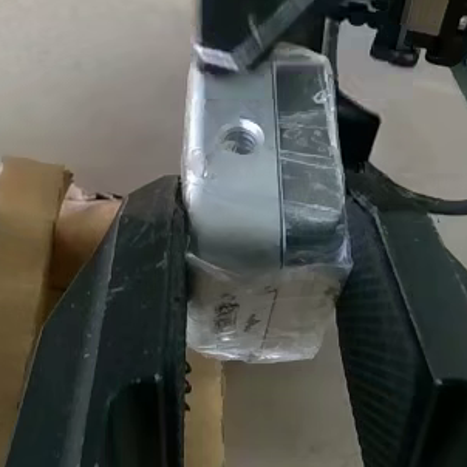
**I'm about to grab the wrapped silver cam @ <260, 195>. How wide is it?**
2.1 cm

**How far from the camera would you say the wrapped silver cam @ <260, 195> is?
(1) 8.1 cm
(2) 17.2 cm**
1

